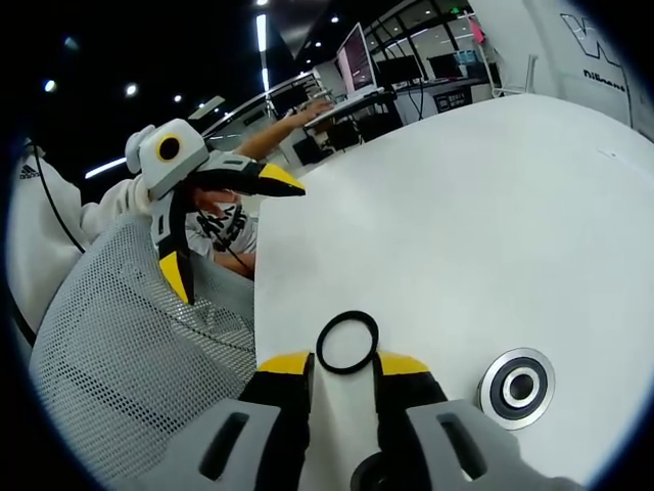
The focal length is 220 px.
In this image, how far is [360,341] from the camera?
13.6 centimetres

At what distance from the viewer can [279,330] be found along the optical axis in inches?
6.80

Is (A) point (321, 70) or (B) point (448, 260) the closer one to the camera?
(B) point (448, 260)

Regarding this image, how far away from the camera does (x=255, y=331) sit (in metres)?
0.18

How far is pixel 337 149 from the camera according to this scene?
11.318 feet

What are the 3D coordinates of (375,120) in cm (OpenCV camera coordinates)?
(45.7, -153.4, 217.6)

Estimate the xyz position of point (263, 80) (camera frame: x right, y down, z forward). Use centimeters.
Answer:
(-174.5, -406.0, 372.9)

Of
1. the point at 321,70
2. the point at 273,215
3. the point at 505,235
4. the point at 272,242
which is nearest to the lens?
the point at 505,235

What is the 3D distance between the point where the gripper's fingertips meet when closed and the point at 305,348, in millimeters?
38

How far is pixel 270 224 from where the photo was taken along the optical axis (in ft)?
1.16

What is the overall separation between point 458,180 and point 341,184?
0.19 m

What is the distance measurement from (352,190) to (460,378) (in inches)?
10.85

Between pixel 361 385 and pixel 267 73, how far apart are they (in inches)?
218.61

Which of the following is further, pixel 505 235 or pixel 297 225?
pixel 297 225

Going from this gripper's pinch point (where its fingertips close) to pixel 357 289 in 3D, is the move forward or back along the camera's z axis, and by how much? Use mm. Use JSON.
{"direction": "forward", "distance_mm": 45}

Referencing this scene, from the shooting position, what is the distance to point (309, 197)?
0.36 metres

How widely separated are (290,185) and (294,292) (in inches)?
3.93

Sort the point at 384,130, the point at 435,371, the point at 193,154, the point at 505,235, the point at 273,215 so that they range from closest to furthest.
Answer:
the point at 435,371
the point at 505,235
the point at 193,154
the point at 273,215
the point at 384,130

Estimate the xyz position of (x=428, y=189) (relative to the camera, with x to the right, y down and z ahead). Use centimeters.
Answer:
(10.7, -7.1, 22.8)

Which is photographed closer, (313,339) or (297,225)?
(313,339)

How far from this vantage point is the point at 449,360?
99 millimetres

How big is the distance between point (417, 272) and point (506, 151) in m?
0.25

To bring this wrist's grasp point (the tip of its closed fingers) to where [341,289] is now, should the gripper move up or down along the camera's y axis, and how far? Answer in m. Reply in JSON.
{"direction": "up", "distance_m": 0.029}

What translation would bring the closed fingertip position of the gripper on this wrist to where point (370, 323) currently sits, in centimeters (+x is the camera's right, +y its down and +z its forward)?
(1.9, -1.2, 1.5)

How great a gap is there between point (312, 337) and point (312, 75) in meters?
5.98

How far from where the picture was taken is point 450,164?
251 millimetres

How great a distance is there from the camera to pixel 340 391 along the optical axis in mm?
114
